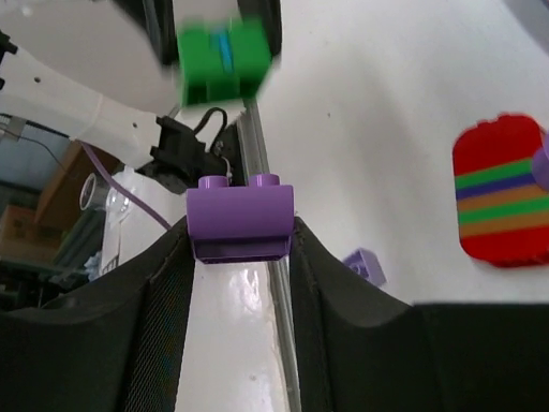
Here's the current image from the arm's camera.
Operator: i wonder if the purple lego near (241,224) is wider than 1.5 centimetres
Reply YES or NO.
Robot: YES
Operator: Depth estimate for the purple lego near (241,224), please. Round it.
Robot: 12 centimetres
